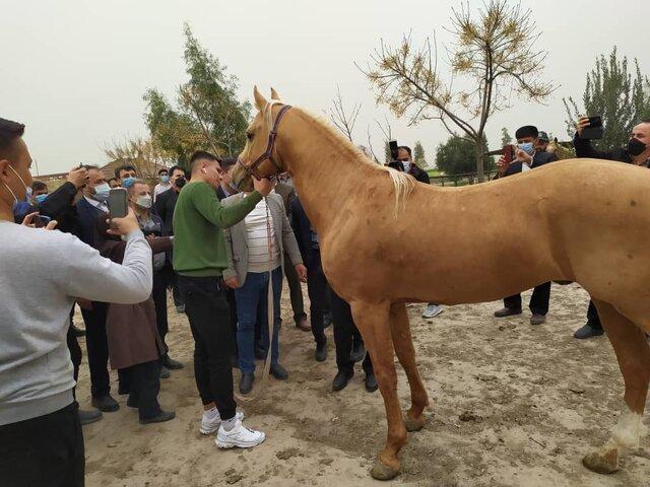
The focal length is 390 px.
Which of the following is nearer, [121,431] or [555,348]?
[121,431]

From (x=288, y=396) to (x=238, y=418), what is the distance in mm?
768

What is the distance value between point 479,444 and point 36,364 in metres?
2.63

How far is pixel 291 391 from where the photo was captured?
3.73 metres

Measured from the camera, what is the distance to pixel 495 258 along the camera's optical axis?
2115 mm

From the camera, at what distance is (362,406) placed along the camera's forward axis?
131 inches

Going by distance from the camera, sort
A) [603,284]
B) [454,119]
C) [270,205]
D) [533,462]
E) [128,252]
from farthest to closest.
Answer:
[454,119]
[270,205]
[533,462]
[603,284]
[128,252]

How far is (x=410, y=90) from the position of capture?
45.5ft

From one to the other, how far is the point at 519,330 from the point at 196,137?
2703 cm

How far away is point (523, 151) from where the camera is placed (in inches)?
177

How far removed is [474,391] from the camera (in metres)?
3.35

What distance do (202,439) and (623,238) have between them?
3.11m

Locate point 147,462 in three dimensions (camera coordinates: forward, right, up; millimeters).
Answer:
(2846, -1300, -1606)

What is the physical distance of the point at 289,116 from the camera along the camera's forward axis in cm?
268

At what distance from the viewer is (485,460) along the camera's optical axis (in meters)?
2.50

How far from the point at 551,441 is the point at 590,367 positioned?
4.37 ft

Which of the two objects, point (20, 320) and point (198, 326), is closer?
point (20, 320)

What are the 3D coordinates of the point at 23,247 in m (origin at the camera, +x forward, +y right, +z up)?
(1.20, -0.93, -0.01)

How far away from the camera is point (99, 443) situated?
124 inches

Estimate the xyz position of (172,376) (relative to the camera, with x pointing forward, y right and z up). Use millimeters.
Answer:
(4273, -1684, -1471)

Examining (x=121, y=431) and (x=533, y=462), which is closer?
(x=533, y=462)

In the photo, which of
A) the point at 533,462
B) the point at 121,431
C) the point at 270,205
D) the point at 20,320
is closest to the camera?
the point at 20,320

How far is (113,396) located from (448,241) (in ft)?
12.2
